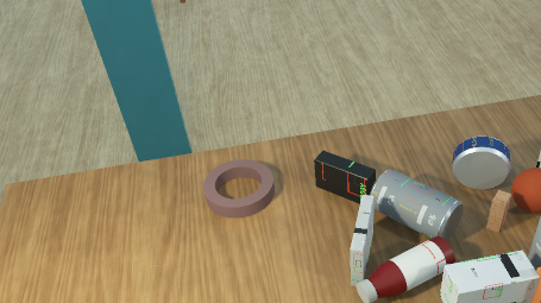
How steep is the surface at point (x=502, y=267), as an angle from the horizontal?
0°
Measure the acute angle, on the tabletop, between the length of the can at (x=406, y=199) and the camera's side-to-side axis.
43°
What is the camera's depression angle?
39°
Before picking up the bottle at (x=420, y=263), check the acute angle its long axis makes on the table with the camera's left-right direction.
27°
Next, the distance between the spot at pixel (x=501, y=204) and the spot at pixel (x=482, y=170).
86 mm
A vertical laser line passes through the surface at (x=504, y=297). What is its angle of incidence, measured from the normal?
90°
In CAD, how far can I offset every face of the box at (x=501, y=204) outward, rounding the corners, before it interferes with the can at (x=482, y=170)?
54 mm
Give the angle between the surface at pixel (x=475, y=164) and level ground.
90°
